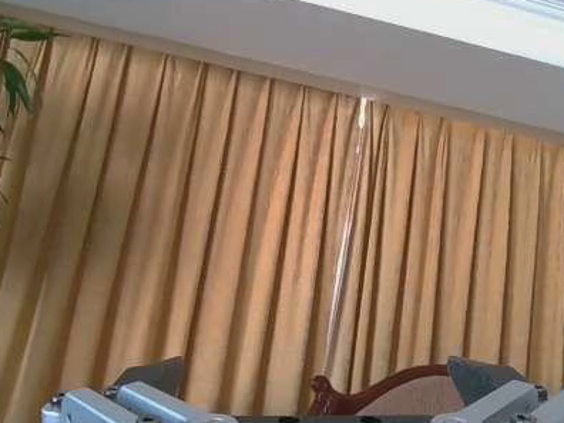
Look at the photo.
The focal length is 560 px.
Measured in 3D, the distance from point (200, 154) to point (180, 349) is 0.91 m.
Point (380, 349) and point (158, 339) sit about 1.04 m from each other.
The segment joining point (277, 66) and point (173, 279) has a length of 1.12 m.
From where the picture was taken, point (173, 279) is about 2.54 m away.
